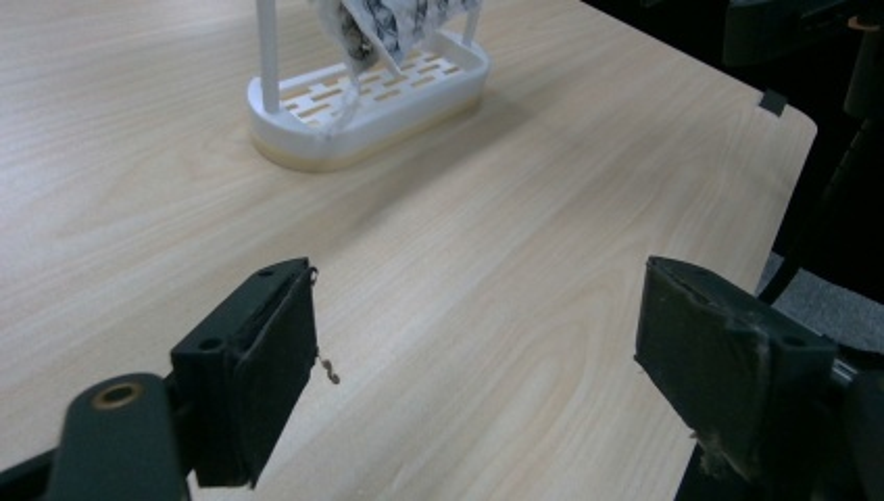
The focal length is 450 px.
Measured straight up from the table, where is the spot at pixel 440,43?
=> Its height is 2 cm.
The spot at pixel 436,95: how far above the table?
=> Its height is 2 cm.
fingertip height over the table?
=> The tips are 8 cm up.
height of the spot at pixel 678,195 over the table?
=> Its height is 0 cm.
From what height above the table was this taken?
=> The camera is at 16 cm.
